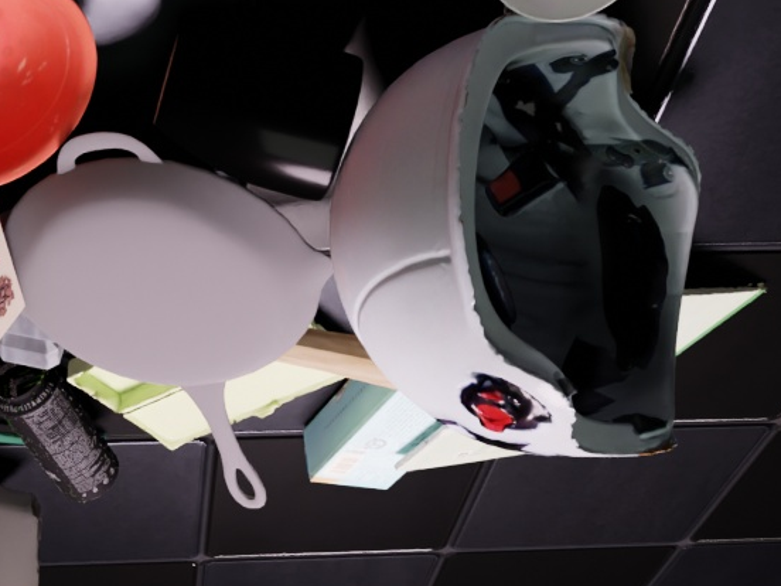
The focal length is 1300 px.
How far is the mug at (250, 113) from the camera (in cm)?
73.0
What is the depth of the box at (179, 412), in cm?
98.4
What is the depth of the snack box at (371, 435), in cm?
103.0
